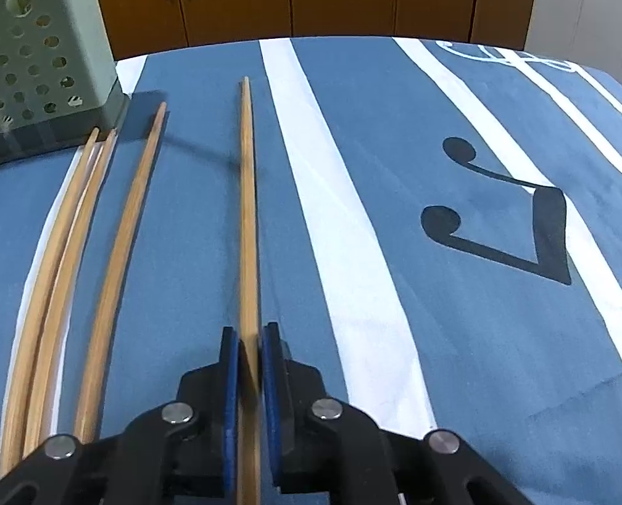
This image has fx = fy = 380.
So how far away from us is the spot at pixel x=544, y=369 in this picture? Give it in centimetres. About 13 cm.
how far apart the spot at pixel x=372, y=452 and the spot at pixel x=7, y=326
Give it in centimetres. About 15 cm.
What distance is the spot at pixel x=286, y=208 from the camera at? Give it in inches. About 7 in.
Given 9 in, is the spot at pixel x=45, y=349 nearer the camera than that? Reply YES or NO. YES.
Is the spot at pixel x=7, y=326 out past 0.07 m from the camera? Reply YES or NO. YES.
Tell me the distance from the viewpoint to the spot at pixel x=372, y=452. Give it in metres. About 0.07 m.
